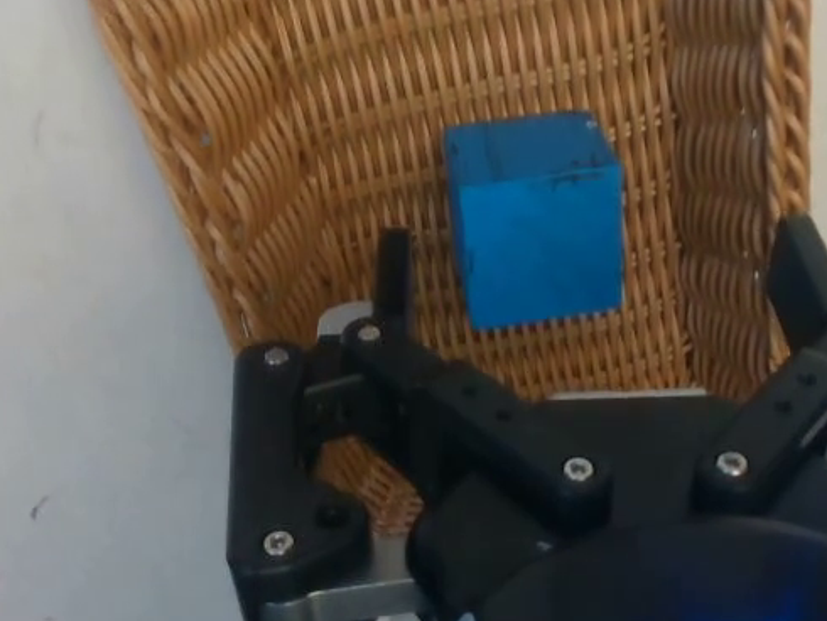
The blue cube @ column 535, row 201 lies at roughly 30.5 cm from the camera.
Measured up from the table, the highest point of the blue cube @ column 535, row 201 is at 6.8 cm.
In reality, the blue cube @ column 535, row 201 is 5.1 cm wide.
